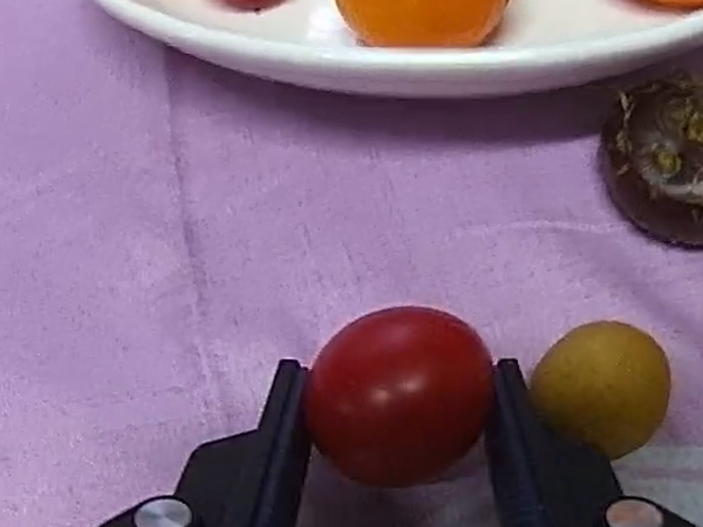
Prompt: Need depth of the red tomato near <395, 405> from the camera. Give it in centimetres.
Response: It's 10.5 cm away.

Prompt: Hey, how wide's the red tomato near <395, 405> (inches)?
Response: Just about 1.2 in.

